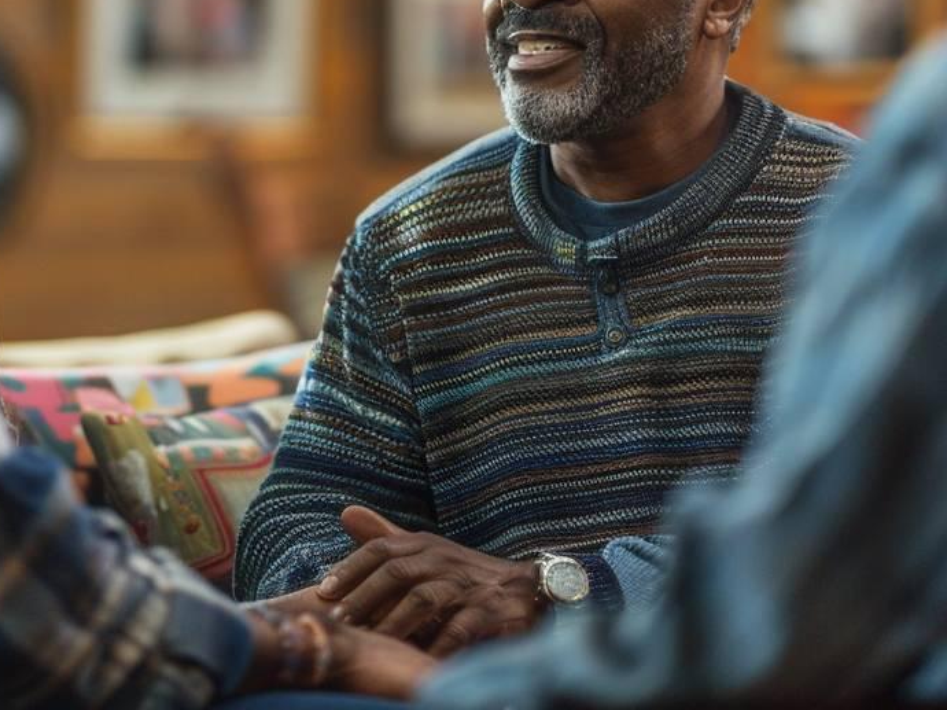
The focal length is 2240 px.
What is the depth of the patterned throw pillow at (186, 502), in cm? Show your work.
Edges: (80, 418), (288, 418)
Actual size: about 29.3 cm
Size in pixels = 288 - 80 = 208 px
Depth = focal length * actual size / size in pixels = 2240 * 29.3 / 208 = 315.5 cm
